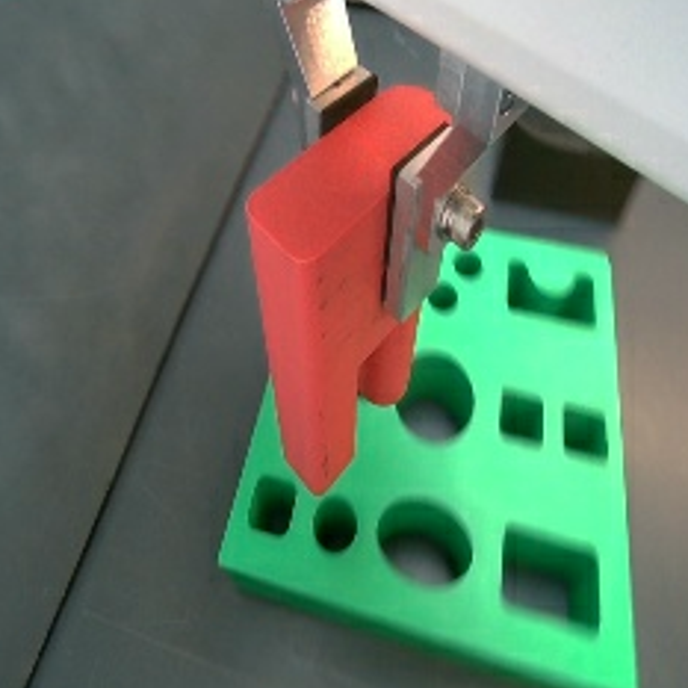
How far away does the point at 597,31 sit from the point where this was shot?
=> ~0.062 m
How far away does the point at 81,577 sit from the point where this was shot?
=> ~0.319 m
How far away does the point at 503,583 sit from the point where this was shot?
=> ~0.302 m
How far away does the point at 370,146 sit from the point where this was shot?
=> ~0.126 m
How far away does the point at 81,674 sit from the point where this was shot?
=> ~0.293 m
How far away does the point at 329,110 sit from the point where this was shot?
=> ~0.130 m
